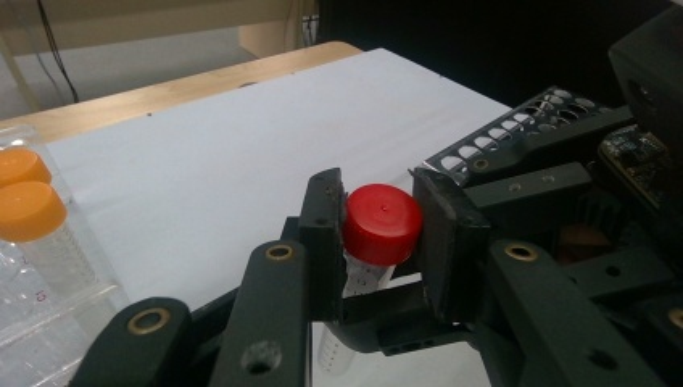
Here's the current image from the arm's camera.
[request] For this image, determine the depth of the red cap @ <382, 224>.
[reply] 9.5 centimeters
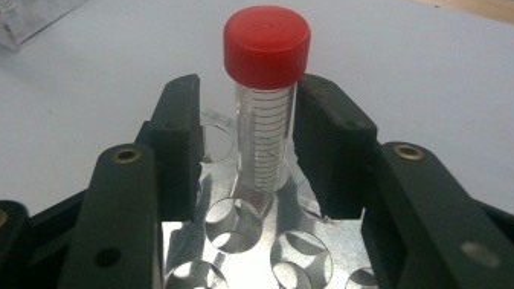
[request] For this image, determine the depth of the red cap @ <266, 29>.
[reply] 6.8 centimeters
